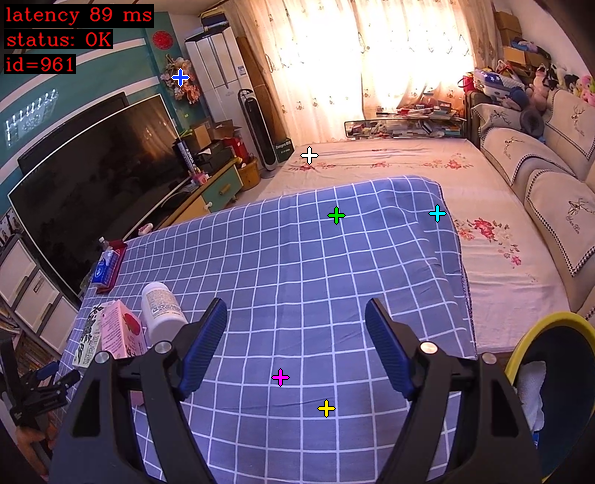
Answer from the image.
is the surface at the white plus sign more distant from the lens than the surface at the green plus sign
yes
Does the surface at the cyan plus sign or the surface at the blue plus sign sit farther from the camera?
the surface at the blue plus sign
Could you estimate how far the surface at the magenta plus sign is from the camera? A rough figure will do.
16 cm
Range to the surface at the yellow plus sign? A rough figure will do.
14 cm
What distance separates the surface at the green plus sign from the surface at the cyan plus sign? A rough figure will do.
13 cm
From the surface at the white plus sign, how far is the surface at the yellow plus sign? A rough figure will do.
214 cm
